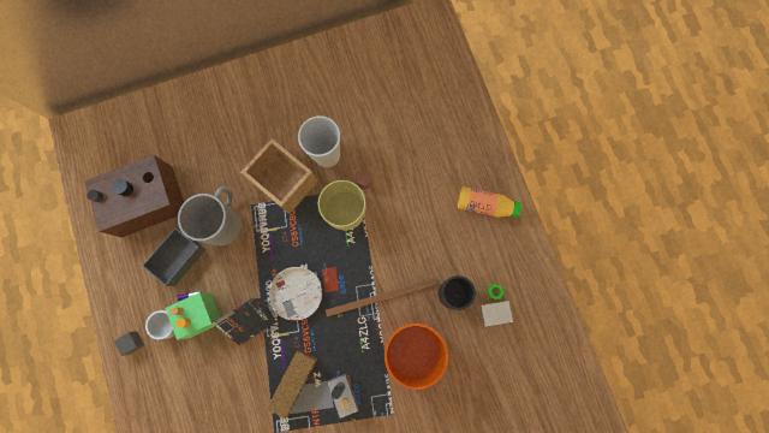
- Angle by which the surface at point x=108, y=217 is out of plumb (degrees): 90
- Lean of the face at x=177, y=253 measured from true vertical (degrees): 89
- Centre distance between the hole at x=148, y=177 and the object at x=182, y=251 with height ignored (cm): 14.4
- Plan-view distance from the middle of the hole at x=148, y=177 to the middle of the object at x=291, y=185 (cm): 23.3
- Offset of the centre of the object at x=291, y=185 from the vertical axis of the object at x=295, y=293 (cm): 21.8
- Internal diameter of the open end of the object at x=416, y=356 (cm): 9.8
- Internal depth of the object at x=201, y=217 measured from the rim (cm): 9.4
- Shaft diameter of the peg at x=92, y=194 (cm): 1.9
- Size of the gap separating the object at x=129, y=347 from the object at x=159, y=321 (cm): 2.8
